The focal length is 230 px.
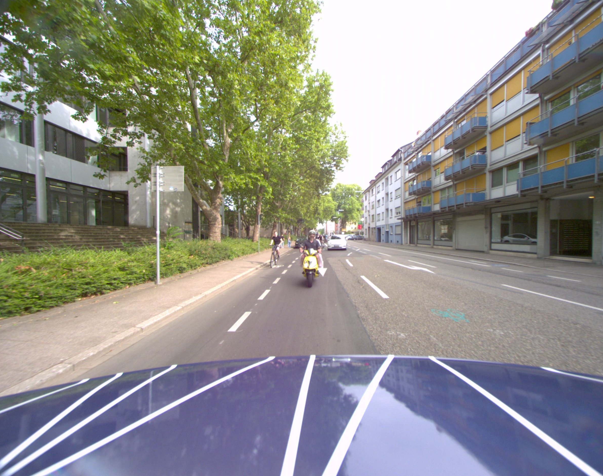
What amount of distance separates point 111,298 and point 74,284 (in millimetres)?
965

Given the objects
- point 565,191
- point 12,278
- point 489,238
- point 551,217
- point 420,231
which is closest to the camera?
point 12,278

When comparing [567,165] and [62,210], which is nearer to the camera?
[567,165]

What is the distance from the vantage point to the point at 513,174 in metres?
14.2

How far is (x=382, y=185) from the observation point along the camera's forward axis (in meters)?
43.4

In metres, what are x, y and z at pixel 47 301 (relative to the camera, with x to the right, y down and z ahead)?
(-4.42, 1.11, 4.30)

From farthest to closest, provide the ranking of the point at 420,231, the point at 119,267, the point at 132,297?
the point at 420,231, the point at 119,267, the point at 132,297

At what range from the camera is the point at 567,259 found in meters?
11.1

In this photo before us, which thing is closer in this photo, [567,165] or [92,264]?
[92,264]

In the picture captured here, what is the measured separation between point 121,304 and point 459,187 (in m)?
23.7

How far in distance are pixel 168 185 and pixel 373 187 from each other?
48.0 m

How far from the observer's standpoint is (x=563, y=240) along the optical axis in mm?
11831

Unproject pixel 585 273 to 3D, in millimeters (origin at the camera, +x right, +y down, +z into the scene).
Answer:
(11607, 1438, 8803)

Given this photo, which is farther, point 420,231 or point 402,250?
point 420,231

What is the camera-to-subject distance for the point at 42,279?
5111 millimetres

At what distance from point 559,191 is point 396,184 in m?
25.7

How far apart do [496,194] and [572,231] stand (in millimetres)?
4774

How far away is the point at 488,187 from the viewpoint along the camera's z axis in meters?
16.1

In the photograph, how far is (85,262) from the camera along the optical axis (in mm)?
6377

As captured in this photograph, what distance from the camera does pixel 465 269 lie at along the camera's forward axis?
10.7 m

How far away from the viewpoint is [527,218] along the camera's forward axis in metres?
19.8

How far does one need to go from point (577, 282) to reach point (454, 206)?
1201 cm

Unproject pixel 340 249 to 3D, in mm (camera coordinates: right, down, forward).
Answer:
(4459, 1259, 25754)
